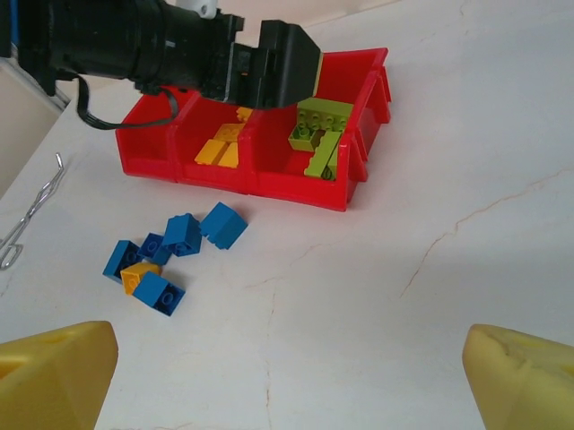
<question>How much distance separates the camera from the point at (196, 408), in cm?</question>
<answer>32.2 cm</answer>
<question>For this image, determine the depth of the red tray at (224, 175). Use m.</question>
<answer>0.420 m</answer>
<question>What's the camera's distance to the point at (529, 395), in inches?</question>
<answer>2.8 in</answer>
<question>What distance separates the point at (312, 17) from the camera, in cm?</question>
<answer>62.7 cm</answer>
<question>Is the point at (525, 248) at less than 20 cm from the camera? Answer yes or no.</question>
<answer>No</answer>
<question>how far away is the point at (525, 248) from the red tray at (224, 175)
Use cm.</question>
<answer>31.0 cm</answer>
